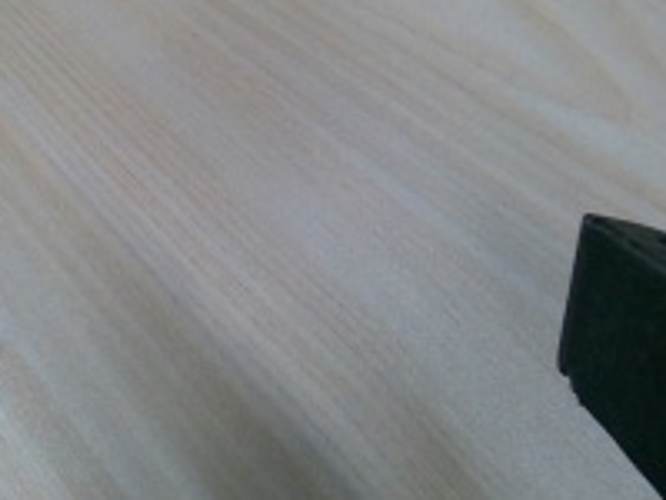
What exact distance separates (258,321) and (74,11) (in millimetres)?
97

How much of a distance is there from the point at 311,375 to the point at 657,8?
0.121m

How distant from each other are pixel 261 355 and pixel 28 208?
0.062 metres

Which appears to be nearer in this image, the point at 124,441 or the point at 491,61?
the point at 124,441

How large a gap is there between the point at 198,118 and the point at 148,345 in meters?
0.055

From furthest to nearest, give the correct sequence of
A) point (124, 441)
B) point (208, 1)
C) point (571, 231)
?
point (208, 1) > point (571, 231) > point (124, 441)

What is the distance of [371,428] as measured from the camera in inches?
5.51

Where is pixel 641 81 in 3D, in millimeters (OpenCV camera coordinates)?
(68, -38, 173)

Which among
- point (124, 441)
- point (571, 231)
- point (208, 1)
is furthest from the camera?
point (208, 1)

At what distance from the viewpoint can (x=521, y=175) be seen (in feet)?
0.534

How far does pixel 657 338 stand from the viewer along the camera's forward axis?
0.083 metres

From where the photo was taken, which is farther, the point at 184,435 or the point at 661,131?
the point at 661,131

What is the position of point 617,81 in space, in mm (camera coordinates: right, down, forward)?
(63, -38, 173)

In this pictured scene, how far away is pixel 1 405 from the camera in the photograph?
0.451 feet

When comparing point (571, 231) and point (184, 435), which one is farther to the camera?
point (571, 231)

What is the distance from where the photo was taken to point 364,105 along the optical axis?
16.8 centimetres

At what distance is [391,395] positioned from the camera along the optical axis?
5.62 inches

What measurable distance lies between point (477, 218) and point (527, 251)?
0.038ft

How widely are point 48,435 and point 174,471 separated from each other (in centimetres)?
2.6

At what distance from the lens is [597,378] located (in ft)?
0.306

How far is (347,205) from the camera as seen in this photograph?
0.519 feet

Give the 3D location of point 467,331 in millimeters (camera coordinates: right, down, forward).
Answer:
(25, 15, 148)

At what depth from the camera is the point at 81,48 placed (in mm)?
172
